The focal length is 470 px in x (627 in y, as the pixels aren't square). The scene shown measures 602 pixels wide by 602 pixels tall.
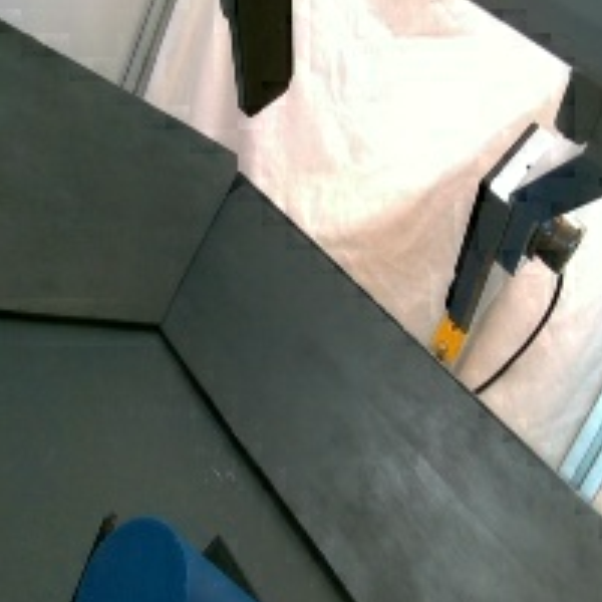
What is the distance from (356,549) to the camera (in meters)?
0.417

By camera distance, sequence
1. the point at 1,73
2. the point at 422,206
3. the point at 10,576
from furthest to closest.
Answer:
the point at 422,206 → the point at 1,73 → the point at 10,576

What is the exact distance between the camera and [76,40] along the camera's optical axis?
3.014 ft

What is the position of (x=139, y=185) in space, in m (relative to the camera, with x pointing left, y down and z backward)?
(0.186, -0.101, -0.550)

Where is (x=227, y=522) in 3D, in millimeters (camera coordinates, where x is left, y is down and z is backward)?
(60, 137, -397)

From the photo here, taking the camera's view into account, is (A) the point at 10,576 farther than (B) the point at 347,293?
No

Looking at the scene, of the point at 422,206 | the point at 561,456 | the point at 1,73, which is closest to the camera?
the point at 1,73

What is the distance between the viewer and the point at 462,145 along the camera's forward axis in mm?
601

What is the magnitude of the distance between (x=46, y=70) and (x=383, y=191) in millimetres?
413

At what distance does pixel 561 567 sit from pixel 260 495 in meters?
0.269

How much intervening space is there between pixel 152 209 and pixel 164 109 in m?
0.433

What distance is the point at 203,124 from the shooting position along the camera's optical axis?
861 millimetres

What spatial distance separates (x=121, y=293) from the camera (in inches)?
20.47

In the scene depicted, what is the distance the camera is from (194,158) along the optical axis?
0.624 meters

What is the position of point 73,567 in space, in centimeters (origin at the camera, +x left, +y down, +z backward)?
(13.7, 12.1, -29.5)

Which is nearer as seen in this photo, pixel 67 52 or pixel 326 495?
pixel 326 495

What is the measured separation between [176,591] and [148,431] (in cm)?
27.9

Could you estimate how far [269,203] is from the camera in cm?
65.8

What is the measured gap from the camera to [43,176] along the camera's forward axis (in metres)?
0.459

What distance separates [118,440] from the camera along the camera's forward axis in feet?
1.298

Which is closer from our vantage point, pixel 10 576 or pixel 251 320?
pixel 10 576

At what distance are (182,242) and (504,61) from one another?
453 mm

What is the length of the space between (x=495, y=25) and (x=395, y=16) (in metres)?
0.151
